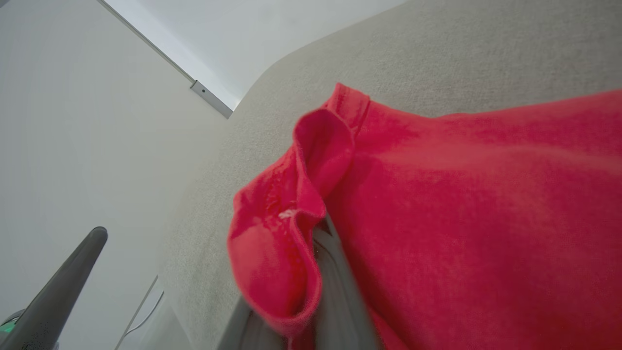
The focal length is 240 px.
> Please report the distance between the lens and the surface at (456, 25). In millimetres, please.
183 mm
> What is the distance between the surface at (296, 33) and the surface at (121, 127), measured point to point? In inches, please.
22.5 in
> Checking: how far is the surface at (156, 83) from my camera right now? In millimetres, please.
731 mm
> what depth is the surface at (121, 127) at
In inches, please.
27.2 in
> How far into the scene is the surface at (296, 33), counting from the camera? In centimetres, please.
59.1 cm
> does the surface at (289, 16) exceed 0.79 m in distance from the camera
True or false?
False
